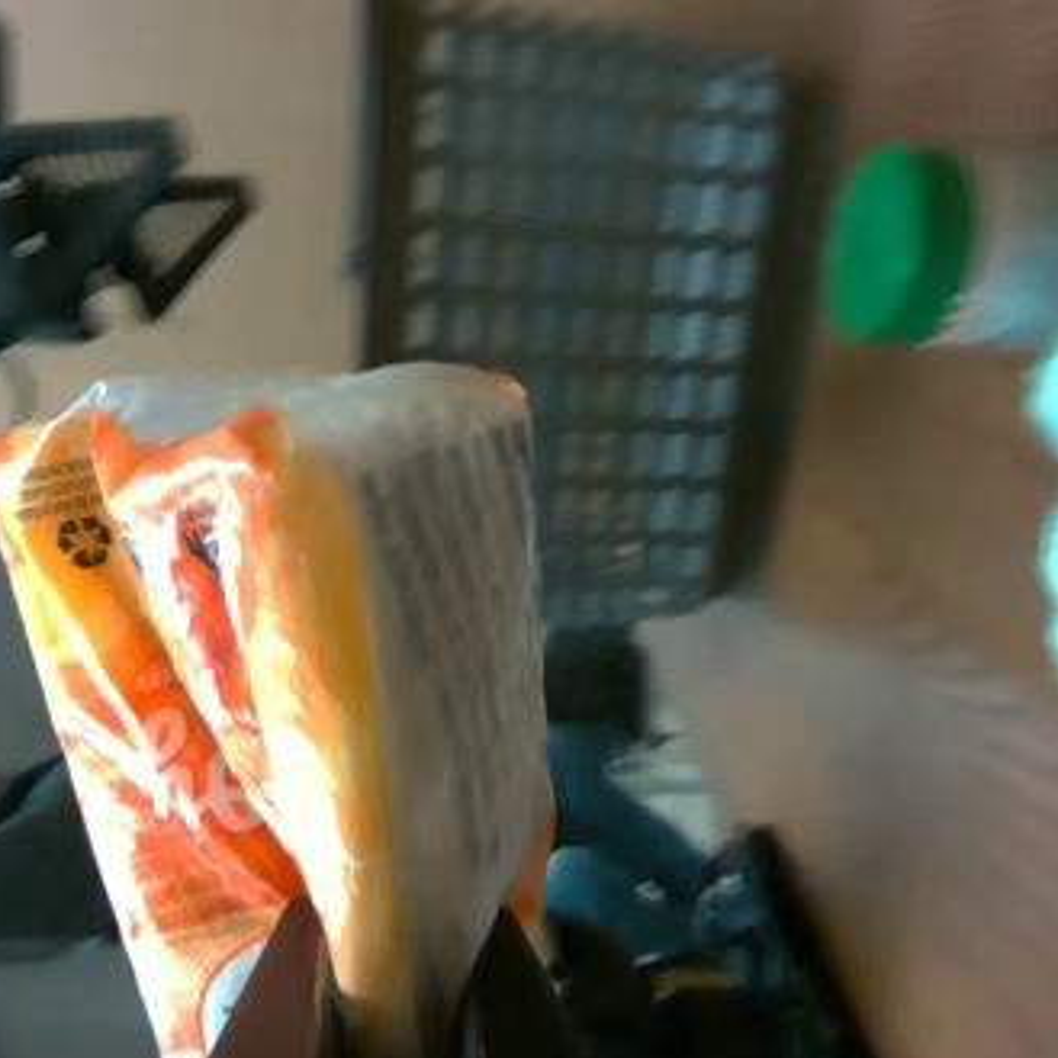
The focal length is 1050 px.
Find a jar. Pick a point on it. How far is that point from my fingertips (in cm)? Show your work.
Where the fingertips would meet: pixel (432, 957), depth ≈ 9.5 cm
Jar: pixel (975, 236), depth ≈ 33.2 cm
Ahead = object depth − fingertip depth = 33.2 − 9.5 = 23.7 cm
Right of the fingertips ≈ 17.4 cm
Down from the fingertips ≈ -14.3 cm
Straight-line distance = √(ahead² + right² + down²) = √(23.7² + 17.4² + (-14.3)²) = 32.7 cm
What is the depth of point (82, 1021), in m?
4.389
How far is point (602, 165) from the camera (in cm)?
57.8
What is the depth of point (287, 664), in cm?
7.1
